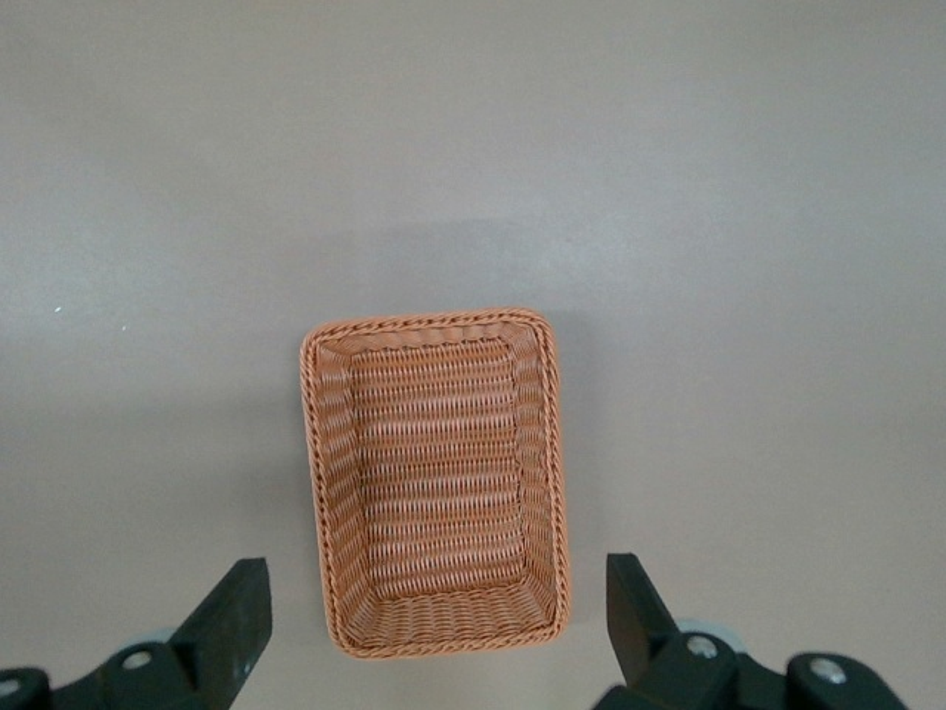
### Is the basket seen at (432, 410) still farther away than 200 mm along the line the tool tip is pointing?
Yes.

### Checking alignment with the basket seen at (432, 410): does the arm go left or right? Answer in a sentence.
In this image, the basket seen at (432, 410) sits on the gripper's left.

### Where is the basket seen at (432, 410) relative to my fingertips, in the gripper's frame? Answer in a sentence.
Move the gripper 32 mm left, 47 mm down and 440 mm forward.

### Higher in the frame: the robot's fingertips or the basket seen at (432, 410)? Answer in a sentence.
The basket seen at (432, 410) is higher in the frame.

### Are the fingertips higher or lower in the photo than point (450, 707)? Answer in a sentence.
The fingertips are higher in the photo.

